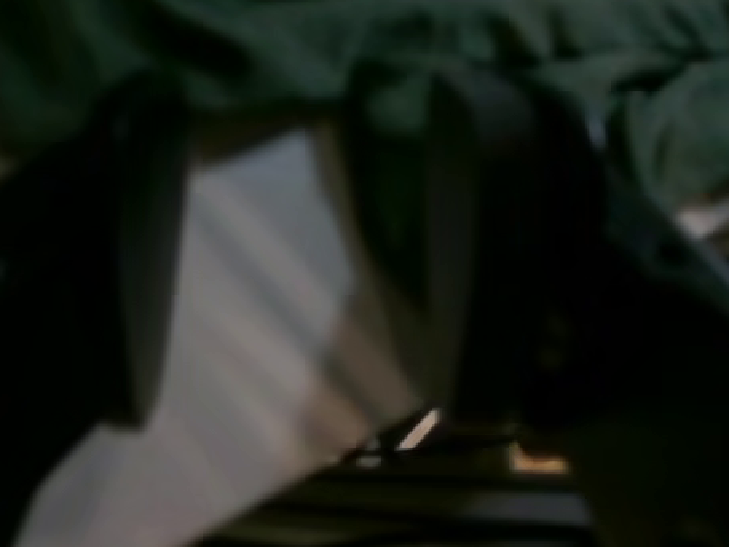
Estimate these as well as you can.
the surface at (594, 24) range from camera ... 11.3in.
3D distance between the surface at (323, 381) and the surface at (31, 19) ... 4.0in.
the surface at (643, 59) minus the surface at (246, 321) depth ... 4.6in.
farther object (the surface at (67, 83) | the surface at (335, 244)) ... The surface at (335, 244).
Euclidean the surface at (594, 24)–the surface at (335, 244) ... 5.3in.
the surface at (246, 321) / the surface at (67, 83) distance ... 2.6in.
